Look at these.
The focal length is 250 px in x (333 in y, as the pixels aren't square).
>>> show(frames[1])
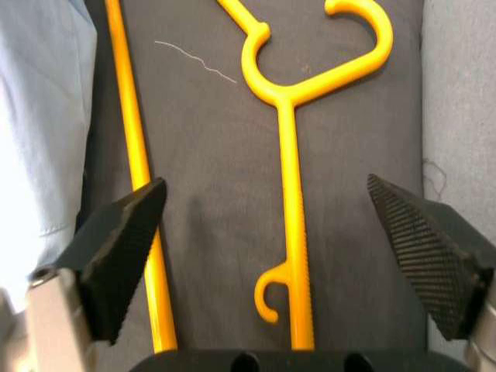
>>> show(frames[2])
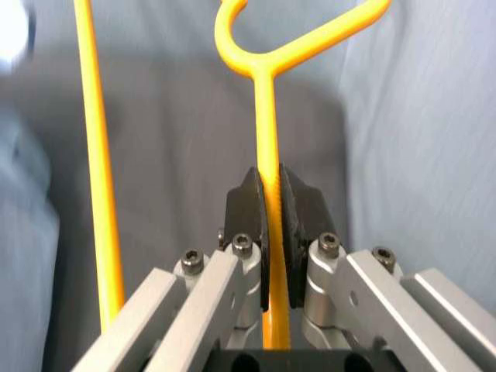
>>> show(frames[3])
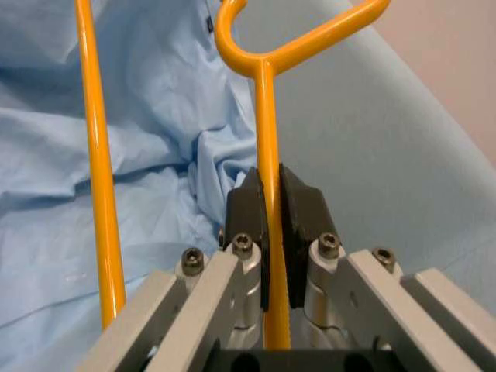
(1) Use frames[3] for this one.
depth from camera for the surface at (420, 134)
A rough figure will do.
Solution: ~19 in.
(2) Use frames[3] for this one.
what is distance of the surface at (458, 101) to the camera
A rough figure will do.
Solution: ~21 in.
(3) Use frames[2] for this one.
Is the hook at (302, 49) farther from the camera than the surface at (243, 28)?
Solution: No.
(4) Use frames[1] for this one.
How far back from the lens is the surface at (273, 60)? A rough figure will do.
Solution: ~7 in.
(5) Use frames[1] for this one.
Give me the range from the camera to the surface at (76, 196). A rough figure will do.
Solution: ~6 in.
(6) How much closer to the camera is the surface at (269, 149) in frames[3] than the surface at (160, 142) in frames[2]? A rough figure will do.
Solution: 6 in.
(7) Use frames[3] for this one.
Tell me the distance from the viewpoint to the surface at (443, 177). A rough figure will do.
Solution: ~18 in.
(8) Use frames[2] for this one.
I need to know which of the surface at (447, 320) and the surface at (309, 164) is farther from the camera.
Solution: The surface at (309, 164).
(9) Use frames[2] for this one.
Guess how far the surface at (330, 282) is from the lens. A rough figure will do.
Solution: ~3 in.
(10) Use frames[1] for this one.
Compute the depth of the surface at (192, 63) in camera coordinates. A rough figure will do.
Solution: ~7 in.
